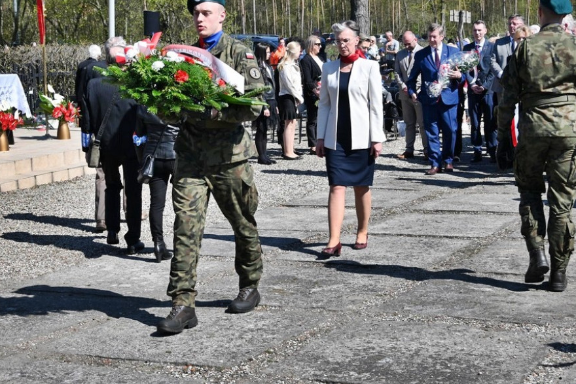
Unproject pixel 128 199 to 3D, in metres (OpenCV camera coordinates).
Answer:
(-1.36, 0.07, 8.10)

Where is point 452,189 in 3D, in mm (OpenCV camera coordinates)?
(1956, -31, 11326)

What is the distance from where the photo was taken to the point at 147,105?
5371mm

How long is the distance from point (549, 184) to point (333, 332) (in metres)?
1.93

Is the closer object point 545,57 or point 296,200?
point 545,57

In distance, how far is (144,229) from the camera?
30.7 feet

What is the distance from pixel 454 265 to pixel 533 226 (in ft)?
3.05

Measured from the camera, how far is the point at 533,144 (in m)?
6.26

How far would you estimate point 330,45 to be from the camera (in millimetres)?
19247

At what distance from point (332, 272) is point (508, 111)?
177 centimetres

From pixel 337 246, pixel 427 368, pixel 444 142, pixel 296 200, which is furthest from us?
pixel 444 142

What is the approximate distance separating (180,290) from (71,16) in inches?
1001

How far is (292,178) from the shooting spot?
12.5 m

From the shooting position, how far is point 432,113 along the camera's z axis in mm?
12602

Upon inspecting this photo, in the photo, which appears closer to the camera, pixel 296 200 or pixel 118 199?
pixel 118 199

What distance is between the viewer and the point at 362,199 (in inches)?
307

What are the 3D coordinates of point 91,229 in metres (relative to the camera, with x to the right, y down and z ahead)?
(-1.92, 0.37, 9.31)

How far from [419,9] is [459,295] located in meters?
50.7

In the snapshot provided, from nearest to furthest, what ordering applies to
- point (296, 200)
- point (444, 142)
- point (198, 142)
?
point (198, 142)
point (296, 200)
point (444, 142)

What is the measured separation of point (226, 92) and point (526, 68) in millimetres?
2061

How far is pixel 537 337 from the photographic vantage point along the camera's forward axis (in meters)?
5.23

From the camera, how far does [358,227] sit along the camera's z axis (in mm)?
7975

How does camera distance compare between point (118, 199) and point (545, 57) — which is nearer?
point (545, 57)
